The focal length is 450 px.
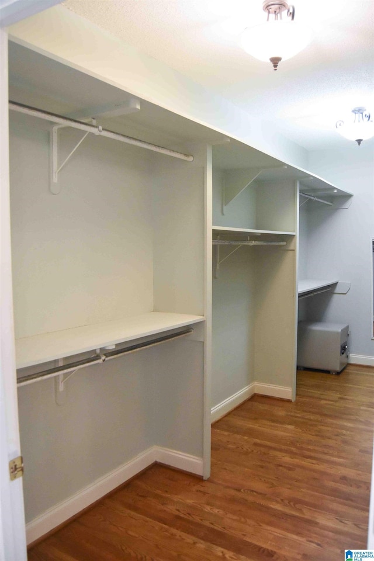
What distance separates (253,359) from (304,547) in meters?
2.33

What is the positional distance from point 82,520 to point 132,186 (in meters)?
1.88

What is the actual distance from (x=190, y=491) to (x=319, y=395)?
7.11 feet

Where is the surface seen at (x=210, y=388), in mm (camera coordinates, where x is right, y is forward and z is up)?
(143, 2764, -668)

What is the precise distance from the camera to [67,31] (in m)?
2.15

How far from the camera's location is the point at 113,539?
86.4 inches

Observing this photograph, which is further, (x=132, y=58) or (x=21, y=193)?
(x=132, y=58)

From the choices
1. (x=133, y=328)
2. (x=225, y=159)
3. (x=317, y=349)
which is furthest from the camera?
(x=317, y=349)

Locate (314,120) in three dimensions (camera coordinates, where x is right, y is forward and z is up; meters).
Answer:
(1.17, 4.12, 1.47)

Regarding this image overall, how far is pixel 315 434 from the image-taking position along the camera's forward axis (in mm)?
3479

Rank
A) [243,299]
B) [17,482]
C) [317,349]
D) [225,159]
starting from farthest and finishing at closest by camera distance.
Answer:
[317,349], [243,299], [225,159], [17,482]

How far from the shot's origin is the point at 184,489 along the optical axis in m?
2.66

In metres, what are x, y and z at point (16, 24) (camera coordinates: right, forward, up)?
(-0.70, 1.84, 1.05)

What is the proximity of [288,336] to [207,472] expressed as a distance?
71.9 inches

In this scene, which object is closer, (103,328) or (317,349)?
(103,328)

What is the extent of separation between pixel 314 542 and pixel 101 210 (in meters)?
2.03

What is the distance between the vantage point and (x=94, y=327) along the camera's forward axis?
233cm

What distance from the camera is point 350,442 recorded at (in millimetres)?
3334

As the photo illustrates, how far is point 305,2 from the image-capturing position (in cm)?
208

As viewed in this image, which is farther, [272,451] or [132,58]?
[272,451]

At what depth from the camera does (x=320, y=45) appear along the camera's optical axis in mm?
2555

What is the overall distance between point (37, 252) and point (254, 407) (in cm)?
269

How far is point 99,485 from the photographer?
2516mm
